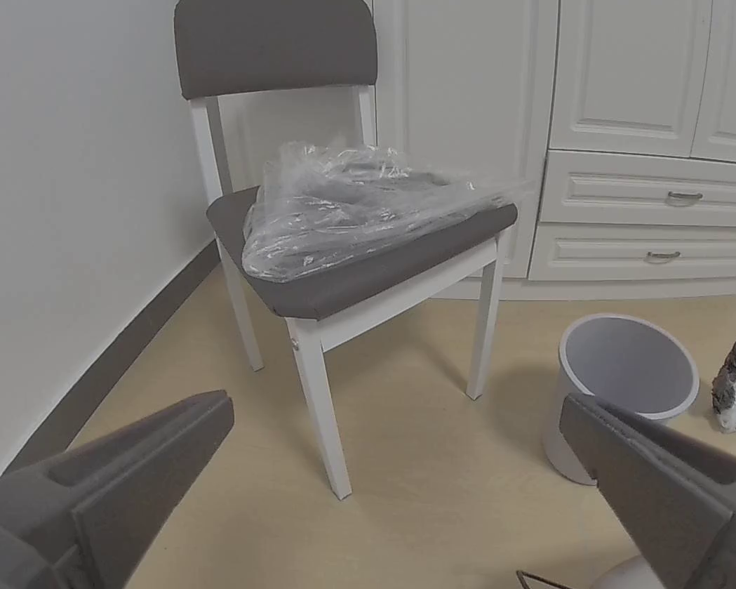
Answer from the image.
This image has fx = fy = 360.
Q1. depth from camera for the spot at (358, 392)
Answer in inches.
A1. 31.1in

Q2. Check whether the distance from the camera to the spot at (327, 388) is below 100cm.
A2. Yes

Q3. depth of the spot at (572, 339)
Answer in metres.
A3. 0.561m

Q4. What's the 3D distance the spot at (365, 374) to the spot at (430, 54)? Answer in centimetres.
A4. 71.5cm

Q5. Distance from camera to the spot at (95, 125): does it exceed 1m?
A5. No

